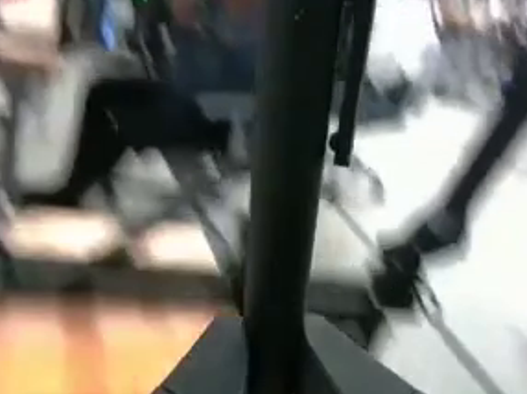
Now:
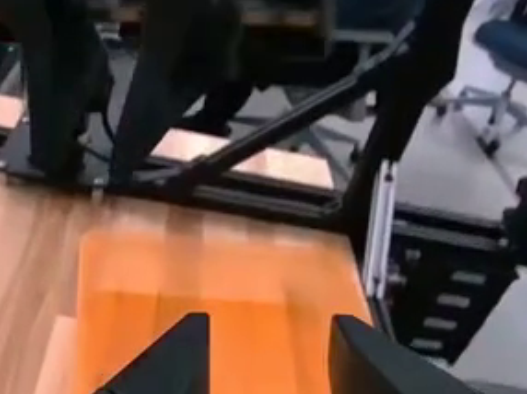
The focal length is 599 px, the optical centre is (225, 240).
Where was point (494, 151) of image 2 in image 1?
[337, 199]
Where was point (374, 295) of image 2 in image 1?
hidden
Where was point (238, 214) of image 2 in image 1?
[128, 299]
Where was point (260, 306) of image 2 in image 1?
hidden
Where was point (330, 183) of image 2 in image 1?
[210, 256]
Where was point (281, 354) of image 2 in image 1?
out of view
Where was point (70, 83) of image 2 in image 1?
out of view
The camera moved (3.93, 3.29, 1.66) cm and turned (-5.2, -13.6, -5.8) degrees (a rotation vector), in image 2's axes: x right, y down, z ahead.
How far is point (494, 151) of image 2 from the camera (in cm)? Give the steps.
Match in image 1: (337, 199)
Lens distortion: small
Without the rotation = (337, 199) rotated by (5.2, 13.6, 5.8) degrees = (503, 159)
Parallax in x = 503 − 494 = 9 px, too small to triangulate
Estimated depth ≈ 354.3 cm
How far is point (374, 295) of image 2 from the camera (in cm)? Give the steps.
Match in image 1: hidden, so can't triangulate
Estimated depth ≈ 66.1 cm
